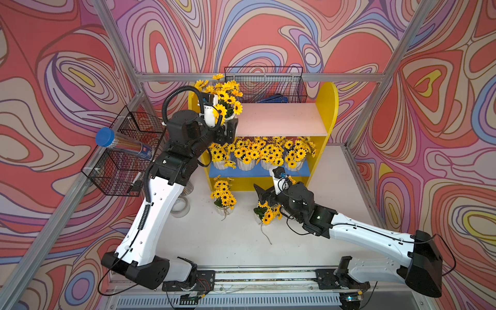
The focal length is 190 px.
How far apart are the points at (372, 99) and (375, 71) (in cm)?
14.1
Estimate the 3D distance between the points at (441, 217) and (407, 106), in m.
0.455
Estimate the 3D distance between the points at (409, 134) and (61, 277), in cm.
132.6
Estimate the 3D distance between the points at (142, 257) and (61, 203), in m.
0.381
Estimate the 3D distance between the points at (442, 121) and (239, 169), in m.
0.783
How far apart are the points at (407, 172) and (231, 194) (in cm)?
75.5
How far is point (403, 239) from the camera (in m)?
0.440
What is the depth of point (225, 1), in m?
0.720
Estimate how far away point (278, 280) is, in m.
0.758
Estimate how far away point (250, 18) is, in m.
0.760
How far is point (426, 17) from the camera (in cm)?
72.0
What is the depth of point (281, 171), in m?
0.600
